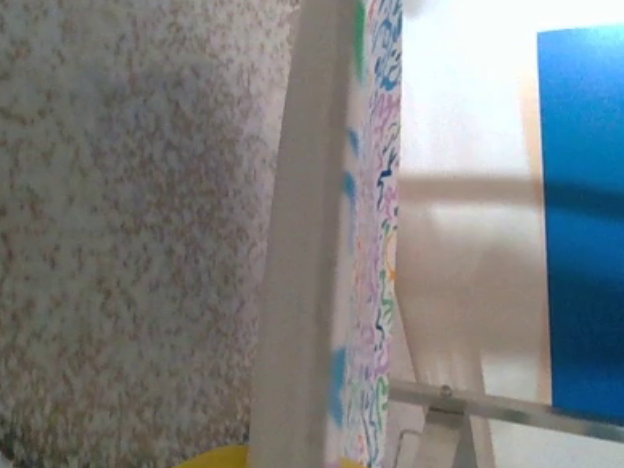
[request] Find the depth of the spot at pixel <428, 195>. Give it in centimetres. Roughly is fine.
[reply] 51 centimetres from the camera.
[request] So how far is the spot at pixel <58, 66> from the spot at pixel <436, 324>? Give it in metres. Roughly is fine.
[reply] That's roughly 0.49 metres.
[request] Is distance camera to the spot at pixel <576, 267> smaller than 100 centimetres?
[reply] yes
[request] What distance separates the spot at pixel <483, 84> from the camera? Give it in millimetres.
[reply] 432 millimetres from the camera.
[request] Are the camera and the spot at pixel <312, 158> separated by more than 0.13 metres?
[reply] no
